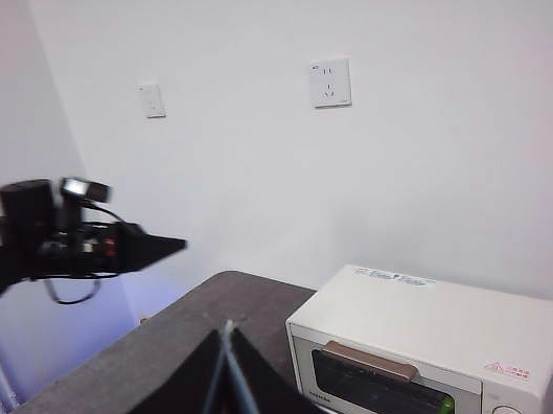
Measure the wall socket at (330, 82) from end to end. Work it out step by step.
Actual size ~ 7.9 cm
Edge pixels: (309, 84), (349, 81)
Apparent size = sqrt((349 - 309)**2 + (84 - 81)**2) = 40 px
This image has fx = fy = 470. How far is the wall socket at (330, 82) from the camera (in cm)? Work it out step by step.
Distance from the camera = focal length * actual size / apparent size = 470 * 7.9 / 40 = 92.8 cm
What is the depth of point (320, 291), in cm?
81.5
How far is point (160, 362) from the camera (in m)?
1.030
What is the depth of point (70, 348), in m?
1.731
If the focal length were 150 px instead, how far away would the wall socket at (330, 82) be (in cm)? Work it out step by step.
Distance from the camera = focal length * actual size / apparent size = 150 * 7.9 / 40 = 29.6 cm
